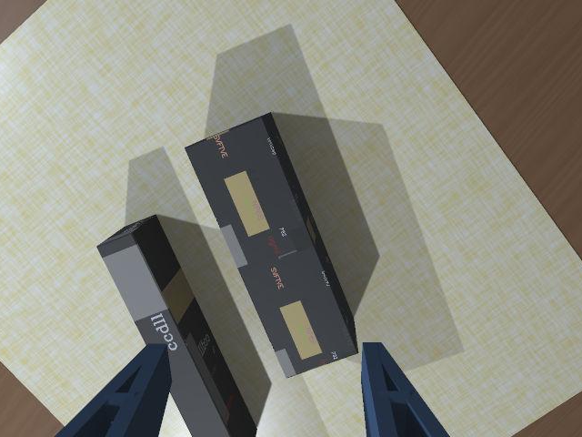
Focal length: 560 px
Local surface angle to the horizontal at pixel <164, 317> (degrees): 0
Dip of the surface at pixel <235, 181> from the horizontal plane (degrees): 0
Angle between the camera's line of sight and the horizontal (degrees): 76
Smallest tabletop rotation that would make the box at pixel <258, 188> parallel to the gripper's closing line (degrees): 69
